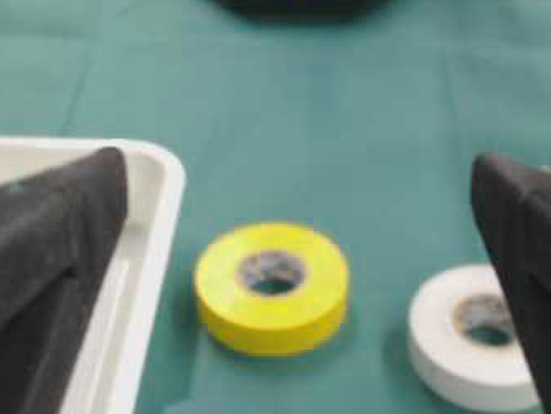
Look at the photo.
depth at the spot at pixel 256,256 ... 21.2 inches
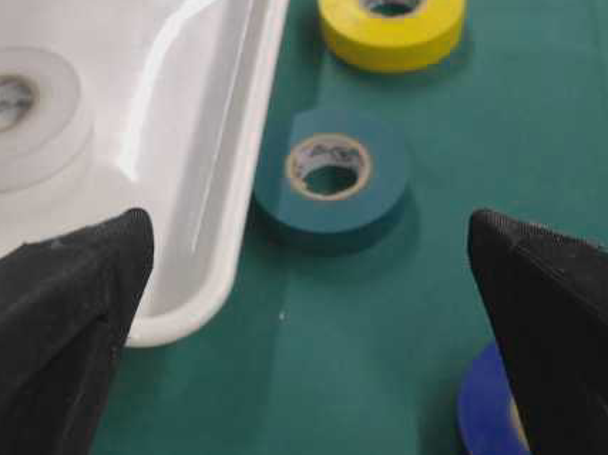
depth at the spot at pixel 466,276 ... 15.1 inches
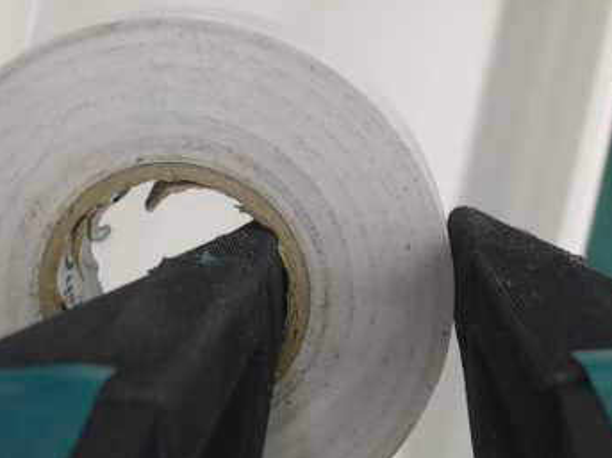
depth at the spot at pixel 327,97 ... 5.7 inches
